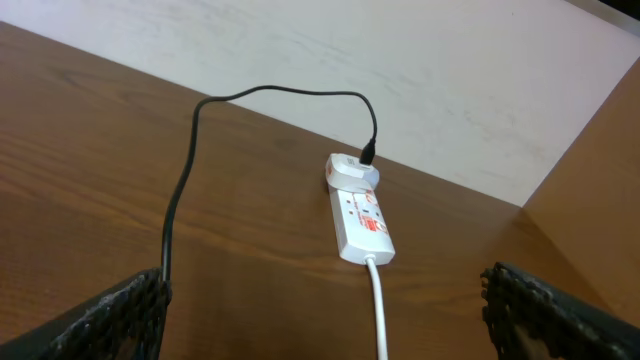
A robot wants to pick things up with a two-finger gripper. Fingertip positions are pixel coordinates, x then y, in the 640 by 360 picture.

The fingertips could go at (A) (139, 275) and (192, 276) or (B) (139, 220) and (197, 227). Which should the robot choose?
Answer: B

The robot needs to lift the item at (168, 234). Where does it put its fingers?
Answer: [[152, 220], [186, 224]]

